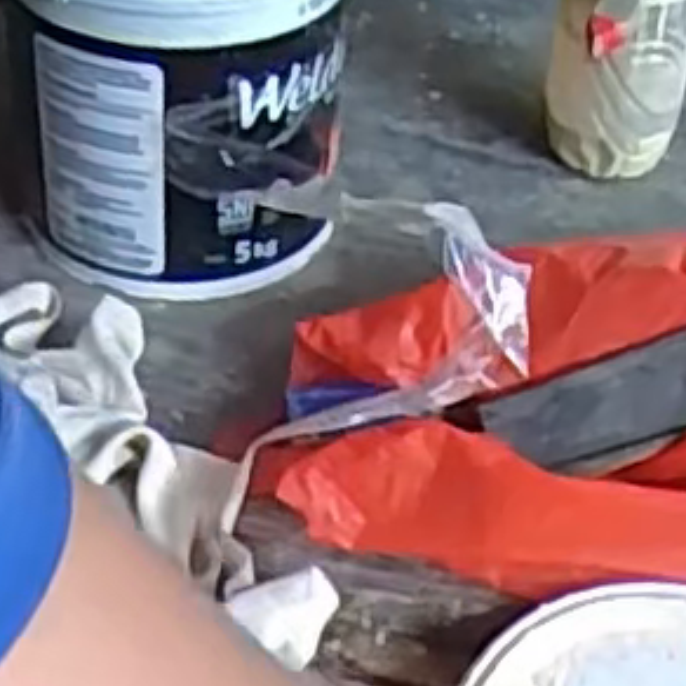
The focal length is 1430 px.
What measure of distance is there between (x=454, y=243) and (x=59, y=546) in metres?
0.476

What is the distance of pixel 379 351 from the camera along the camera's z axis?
2.227 ft

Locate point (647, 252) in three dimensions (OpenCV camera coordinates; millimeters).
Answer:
(142, -42, 661)

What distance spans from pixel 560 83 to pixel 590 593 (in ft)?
1.152

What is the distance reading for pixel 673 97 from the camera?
2.694ft

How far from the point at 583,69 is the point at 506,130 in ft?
0.350

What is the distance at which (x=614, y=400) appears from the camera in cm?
65.5

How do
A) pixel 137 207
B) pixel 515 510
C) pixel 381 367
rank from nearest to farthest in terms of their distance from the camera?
pixel 515 510, pixel 381 367, pixel 137 207

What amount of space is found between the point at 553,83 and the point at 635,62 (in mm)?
68

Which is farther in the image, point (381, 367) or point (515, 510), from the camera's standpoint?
point (381, 367)

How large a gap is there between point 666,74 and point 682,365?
0.227m

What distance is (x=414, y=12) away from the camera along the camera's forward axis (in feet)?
3.502

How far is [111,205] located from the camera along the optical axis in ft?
2.467

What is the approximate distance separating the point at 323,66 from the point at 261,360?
0.518 feet

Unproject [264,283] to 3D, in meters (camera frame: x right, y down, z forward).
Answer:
(-0.043, -0.033, 0.802)

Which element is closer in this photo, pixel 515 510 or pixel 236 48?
pixel 515 510

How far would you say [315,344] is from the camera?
0.707 m

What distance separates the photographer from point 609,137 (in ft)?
2.763

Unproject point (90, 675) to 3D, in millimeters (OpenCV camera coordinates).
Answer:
(-34, 45, 201)

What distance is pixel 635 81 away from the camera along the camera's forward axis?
80.9 cm

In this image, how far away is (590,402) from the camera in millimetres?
655

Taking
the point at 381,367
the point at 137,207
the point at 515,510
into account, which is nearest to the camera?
the point at 515,510
